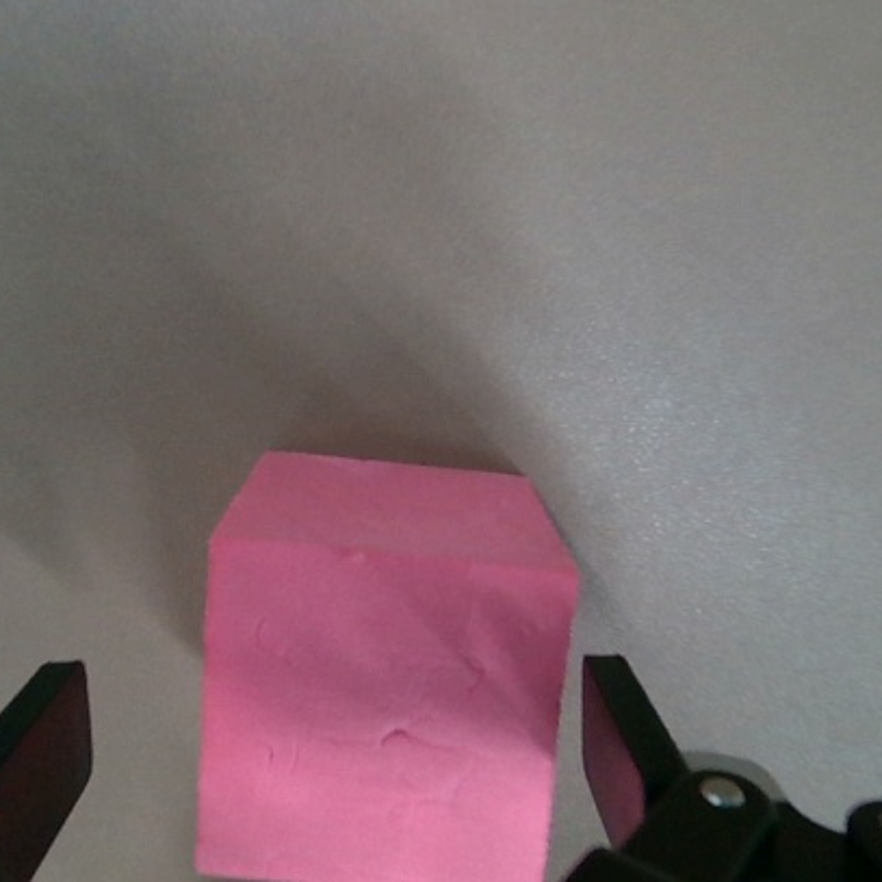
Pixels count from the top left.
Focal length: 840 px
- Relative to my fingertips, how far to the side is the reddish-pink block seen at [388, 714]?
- Right 0.010 m
